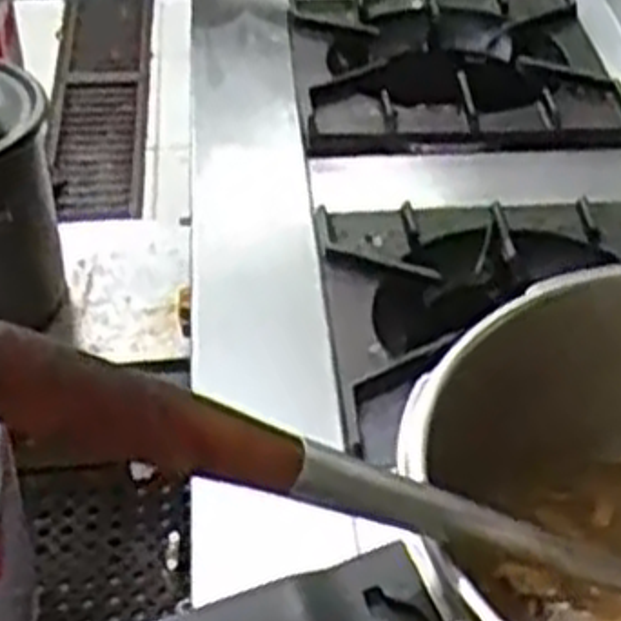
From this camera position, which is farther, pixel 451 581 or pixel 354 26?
pixel 354 26

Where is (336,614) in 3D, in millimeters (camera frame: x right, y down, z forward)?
(11, 126, 513)

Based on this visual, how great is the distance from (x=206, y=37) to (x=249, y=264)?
296mm

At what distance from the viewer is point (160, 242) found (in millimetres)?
1805

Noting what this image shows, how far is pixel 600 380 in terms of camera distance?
676mm

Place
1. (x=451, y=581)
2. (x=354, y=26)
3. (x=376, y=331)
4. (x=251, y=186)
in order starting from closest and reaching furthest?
(x=451, y=581) → (x=376, y=331) → (x=354, y=26) → (x=251, y=186)

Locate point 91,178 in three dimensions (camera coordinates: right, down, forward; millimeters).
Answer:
(-446, -268, 2590)

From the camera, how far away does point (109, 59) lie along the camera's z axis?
8.447 ft

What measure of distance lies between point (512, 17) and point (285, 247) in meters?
0.419

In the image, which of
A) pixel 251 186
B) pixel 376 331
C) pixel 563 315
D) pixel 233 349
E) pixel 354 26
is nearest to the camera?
pixel 563 315

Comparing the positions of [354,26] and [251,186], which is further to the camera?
[251,186]

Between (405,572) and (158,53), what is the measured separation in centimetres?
237.4

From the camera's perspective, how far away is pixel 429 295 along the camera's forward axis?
996 millimetres

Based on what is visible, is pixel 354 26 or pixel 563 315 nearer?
pixel 563 315

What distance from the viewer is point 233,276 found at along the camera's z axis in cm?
152.5

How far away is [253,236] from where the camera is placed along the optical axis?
149.1 cm

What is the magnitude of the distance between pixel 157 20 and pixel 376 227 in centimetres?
187.6

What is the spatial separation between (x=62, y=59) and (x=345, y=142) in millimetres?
1596

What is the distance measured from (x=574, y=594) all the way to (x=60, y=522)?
3.928ft

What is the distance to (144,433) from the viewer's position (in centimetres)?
42.7

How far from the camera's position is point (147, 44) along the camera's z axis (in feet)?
8.708

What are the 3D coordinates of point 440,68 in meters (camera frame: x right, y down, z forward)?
(0.134, -0.249, 1.283)

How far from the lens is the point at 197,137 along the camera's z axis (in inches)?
50.15
